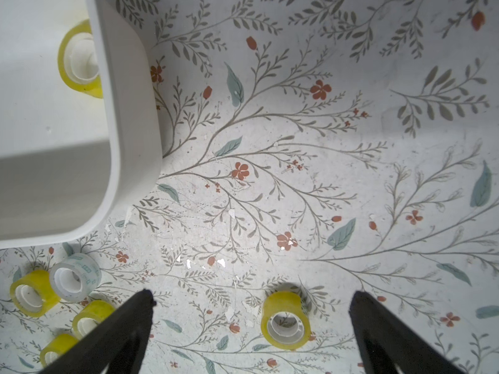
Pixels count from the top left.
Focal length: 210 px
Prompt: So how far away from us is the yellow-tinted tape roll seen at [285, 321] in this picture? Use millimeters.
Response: 223 mm

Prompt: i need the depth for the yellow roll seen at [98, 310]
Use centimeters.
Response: 24.3 cm

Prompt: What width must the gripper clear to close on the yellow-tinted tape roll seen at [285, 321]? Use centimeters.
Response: 4.5 cm

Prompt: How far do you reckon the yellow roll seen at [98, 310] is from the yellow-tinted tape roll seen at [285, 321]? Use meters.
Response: 0.215 m

